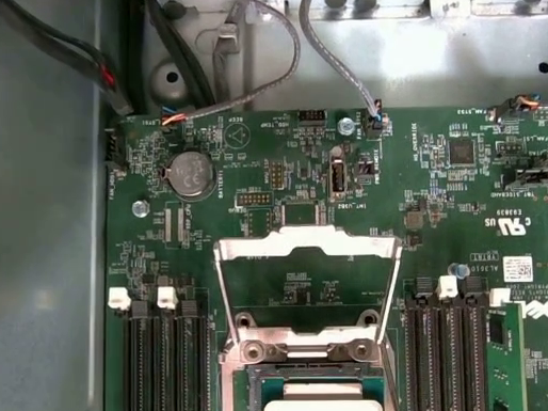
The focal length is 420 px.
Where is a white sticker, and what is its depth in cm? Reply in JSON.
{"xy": [518, 267], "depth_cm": 18.7}
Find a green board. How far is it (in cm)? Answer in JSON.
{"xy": [425, 184], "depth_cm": 19.0}
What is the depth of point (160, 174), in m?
0.187
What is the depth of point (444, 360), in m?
0.181
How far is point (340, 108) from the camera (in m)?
0.194
